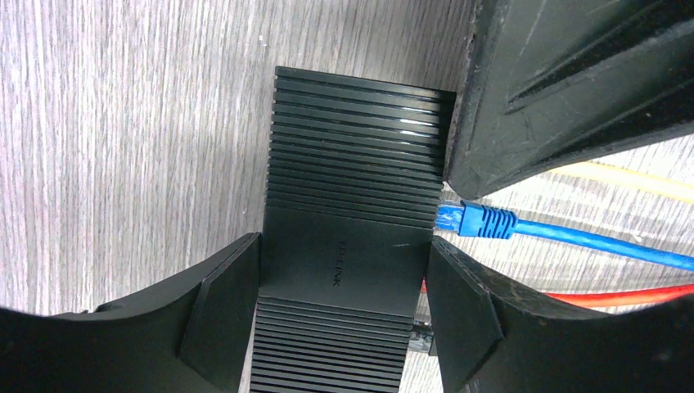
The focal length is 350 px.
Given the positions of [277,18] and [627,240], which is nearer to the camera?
[277,18]

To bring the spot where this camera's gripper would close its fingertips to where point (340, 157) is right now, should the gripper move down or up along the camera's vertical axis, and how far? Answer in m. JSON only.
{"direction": "up", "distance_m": 0.032}

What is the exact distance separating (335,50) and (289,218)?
0.070 metres

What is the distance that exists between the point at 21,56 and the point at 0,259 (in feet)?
0.317

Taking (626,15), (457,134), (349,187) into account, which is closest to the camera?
(626,15)

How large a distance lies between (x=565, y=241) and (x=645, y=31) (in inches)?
3.77

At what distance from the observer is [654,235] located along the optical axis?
0.533 ft

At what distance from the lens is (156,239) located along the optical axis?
165mm

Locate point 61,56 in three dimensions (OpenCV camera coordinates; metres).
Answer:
(-0.117, -0.058, 0.144)

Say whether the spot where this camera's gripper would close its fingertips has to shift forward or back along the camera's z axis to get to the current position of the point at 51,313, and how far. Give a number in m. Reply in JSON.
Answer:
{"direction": "forward", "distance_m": 0.027}

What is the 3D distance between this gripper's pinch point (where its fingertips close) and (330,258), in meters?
0.014

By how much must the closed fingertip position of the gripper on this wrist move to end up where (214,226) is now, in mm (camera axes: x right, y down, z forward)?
(-58, -5, 14)

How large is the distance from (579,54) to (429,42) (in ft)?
0.226

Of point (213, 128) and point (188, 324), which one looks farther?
point (213, 128)

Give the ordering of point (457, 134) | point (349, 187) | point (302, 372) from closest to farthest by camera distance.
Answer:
point (457, 134)
point (349, 187)
point (302, 372)

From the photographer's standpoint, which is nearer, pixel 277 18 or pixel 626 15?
pixel 626 15

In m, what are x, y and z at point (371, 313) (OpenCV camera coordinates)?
(0.010, 0.047, 0.143)

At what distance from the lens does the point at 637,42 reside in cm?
7.4

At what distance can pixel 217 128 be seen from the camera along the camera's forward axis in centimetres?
15.1

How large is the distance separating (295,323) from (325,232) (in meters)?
0.042

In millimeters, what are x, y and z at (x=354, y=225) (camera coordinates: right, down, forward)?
(3, 11, 133)

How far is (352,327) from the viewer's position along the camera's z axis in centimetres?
14.4

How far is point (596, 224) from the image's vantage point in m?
0.162

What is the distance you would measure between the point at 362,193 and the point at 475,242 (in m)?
0.068

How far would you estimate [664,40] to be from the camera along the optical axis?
0.071 metres

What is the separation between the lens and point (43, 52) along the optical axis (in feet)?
0.471

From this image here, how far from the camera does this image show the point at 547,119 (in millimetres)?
93
